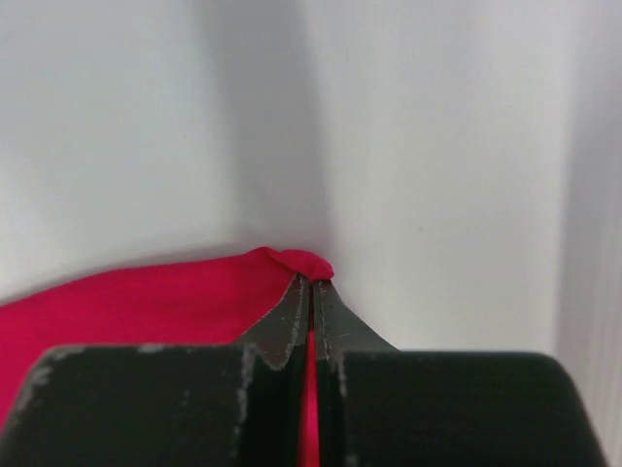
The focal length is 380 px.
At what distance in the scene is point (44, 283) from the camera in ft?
0.531

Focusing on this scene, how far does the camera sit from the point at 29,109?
0.135 m

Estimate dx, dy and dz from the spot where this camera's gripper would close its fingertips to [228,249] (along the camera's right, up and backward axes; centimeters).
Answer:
(-3.4, 1.1, -0.5)

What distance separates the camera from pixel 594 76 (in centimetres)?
12.9

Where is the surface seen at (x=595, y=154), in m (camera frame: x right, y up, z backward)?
(0.103, 0.030, -0.139)

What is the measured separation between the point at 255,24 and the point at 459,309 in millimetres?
137

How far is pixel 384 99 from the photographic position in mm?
132

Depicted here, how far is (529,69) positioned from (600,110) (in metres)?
0.031

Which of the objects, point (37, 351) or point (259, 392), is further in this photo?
point (37, 351)

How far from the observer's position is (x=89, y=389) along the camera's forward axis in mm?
32

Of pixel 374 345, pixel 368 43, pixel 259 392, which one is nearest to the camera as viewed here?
pixel 259 392

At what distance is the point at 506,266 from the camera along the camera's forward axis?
0.156 m

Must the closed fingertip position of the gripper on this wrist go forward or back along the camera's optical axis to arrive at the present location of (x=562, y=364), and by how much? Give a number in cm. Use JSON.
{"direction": "forward", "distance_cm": 2.6}

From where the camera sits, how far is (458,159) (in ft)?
0.459

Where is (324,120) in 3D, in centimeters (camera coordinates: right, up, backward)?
(0.3, 4.1, -13.5)

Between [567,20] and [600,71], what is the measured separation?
0.070 ft

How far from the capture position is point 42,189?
0.146m

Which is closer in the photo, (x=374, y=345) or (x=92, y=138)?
(x=374, y=345)

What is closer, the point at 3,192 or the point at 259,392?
the point at 259,392

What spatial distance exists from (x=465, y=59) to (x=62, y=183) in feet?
0.505

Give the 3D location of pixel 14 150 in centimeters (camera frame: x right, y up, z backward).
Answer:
(-11.3, 3.2, -14.1)

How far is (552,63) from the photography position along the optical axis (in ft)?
0.417

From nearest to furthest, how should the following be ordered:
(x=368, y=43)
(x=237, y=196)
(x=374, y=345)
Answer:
(x=374, y=345) < (x=368, y=43) < (x=237, y=196)

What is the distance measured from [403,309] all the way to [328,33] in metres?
0.112

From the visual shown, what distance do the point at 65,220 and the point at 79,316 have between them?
40 millimetres

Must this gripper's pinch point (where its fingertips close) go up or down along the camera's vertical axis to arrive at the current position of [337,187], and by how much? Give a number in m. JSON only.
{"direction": "up", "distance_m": 0.035}

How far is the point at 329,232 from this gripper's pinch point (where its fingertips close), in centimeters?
2.0
